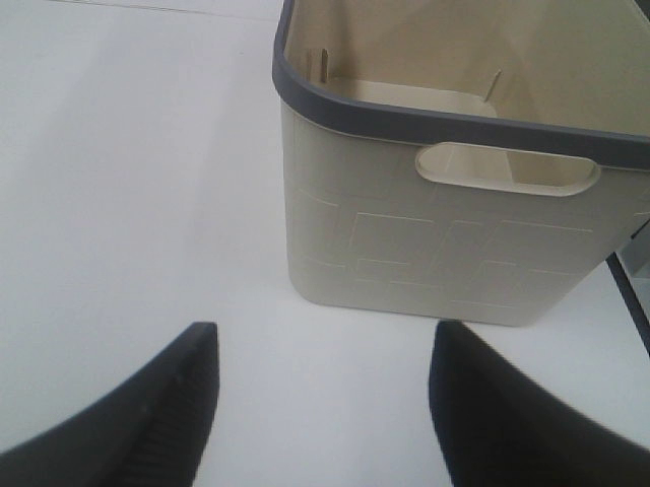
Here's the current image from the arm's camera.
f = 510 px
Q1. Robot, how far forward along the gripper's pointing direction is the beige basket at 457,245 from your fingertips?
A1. 195 mm.

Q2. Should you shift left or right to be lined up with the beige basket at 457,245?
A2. Right.

